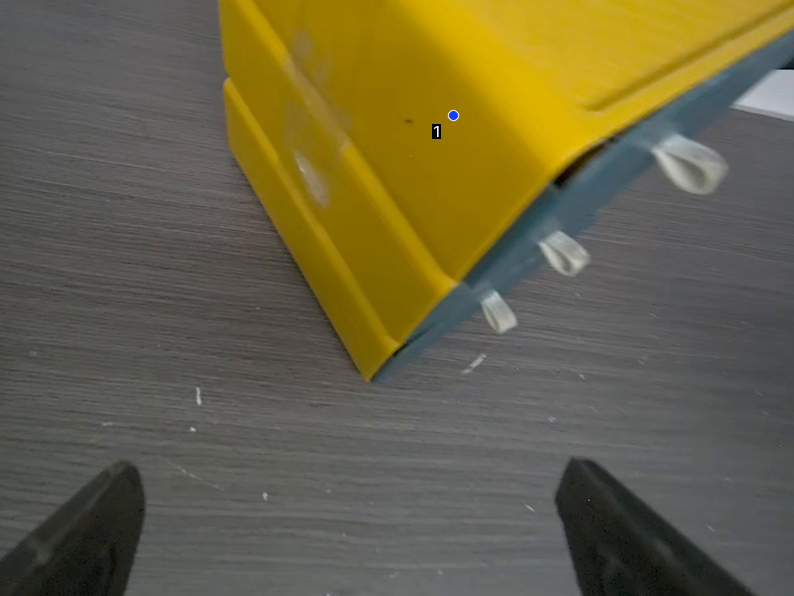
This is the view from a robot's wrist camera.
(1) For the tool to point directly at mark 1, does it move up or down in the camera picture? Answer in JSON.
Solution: {"answer": "up"}
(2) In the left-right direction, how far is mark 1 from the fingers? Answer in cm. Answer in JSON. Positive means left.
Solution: {"left_cm": -3.2}
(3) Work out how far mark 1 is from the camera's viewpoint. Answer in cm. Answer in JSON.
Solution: {"answer_cm": 12.7}
